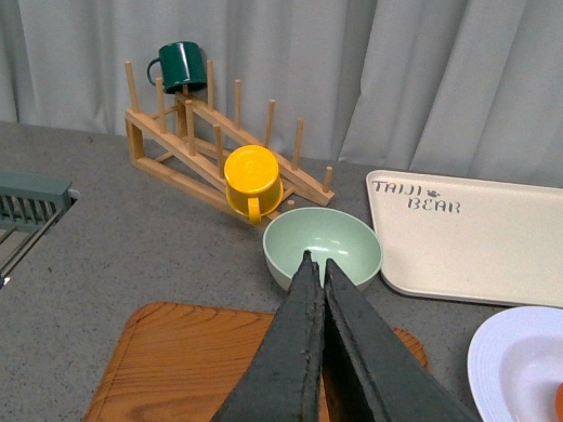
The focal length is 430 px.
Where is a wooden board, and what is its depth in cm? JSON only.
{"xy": [187, 371], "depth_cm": 39.2}
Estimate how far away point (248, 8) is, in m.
0.650
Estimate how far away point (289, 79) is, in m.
0.692
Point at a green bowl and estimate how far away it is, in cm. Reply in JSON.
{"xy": [356, 244], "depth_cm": 52.5}
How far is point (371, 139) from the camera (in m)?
0.734
